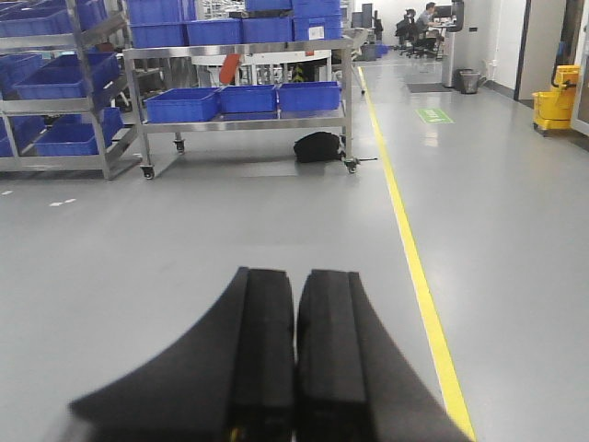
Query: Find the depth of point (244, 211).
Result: 8.2 feet
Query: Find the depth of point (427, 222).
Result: 7.4 feet
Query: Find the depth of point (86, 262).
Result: 6.7 feet
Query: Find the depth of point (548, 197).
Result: 8.1 feet
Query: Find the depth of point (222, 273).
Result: 6.2 feet
